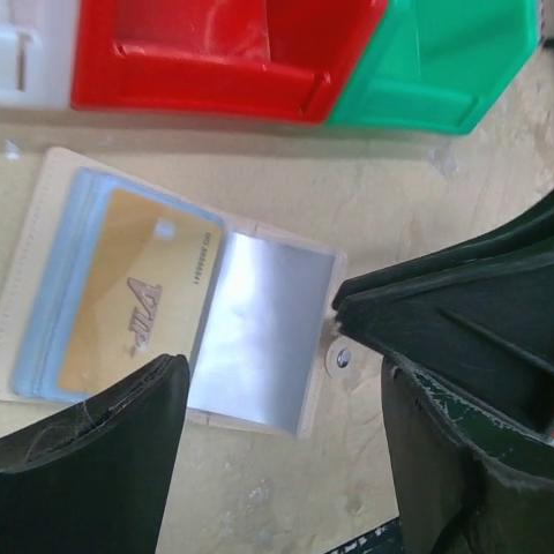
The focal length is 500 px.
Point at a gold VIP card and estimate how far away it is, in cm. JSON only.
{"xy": [119, 306], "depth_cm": 22.3}
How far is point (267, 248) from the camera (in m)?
0.269
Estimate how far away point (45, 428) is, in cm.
8.7
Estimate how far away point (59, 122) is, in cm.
20.6
